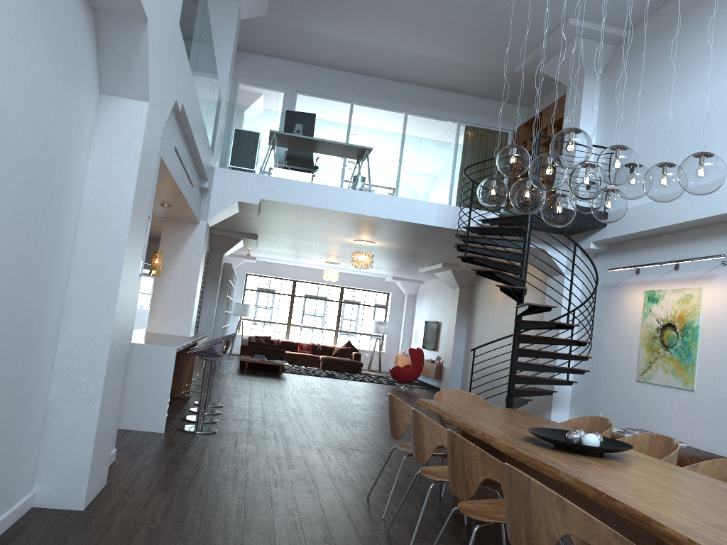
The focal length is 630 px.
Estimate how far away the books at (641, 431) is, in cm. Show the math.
Endpoints: (625, 430), (653, 433)
True size ≈ 34.0 cm
Apparent size = sqrt((653 - 625)^2 + (433 - 430)^2) = 28 px
Depth = focal length * true size / apparent size = 630 * 34.0 / 28 = 765.0 cm
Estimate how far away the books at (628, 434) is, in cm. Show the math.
Endpoints: (613, 433), (639, 432)
True size ≈ 30.3 cm
Apparent size = sqrt((639 - 613)^2 + (433 - 432)^2) = 26 px
Depth = focal length * true size / apparent size = 630 * 30.3 / 26 = 734.2 cm
